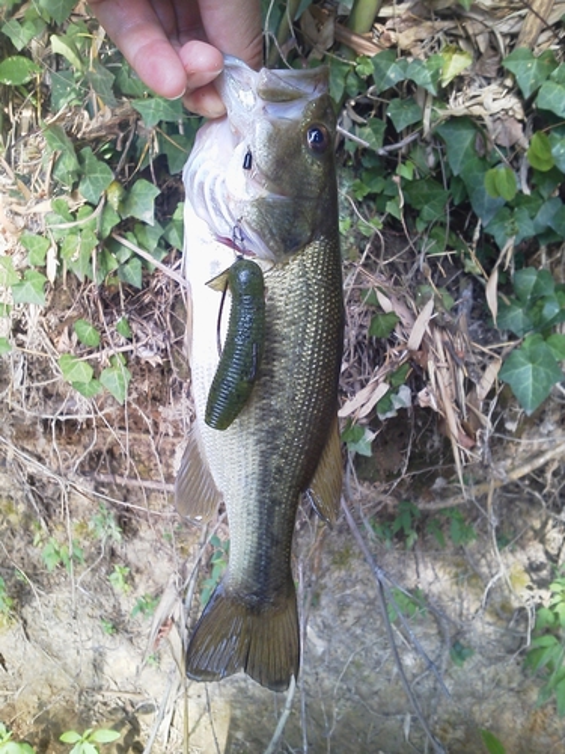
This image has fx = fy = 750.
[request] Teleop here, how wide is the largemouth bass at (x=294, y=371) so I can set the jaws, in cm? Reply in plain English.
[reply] A grasp on the largemouth bass at (x=294, y=371) requires a jaw opening of about 8.3 cm.
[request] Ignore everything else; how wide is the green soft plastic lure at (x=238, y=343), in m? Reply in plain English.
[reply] The real-world width of the green soft plastic lure at (x=238, y=343) is close to 0.018 m.
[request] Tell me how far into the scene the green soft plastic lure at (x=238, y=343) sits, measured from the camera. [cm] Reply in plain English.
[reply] In camera coordinates, the green soft plastic lure at (x=238, y=343) has a depth of 37.6 cm.
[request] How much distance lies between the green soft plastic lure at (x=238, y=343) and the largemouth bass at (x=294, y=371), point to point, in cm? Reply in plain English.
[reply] The real-world distance between the green soft plastic lure at (x=238, y=343) and the largemouth bass at (x=294, y=371) is approximately 5.4 cm.
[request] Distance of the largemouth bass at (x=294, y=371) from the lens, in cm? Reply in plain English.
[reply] The largemouth bass at (x=294, y=371) is at a depth of 41.9 cm.
